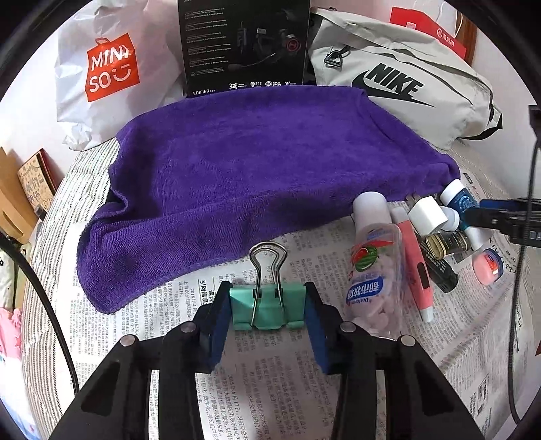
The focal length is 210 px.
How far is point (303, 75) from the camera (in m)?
0.296
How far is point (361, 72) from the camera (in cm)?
24.2
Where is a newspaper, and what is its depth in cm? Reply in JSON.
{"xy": [267, 390], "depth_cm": 9.1}
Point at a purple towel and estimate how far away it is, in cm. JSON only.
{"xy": [211, 176], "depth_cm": 17.5}
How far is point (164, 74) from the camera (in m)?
0.220
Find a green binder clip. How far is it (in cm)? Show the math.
Location: (277, 306)
Opposite edges: (235, 285), (304, 285)
Apparent span = 304 - 235 = 69 px
Actual span ≈ 3.7 cm
Distance = focal length × actual span / apparent span = 210 × 3.7 / 69 = 11.3 cm
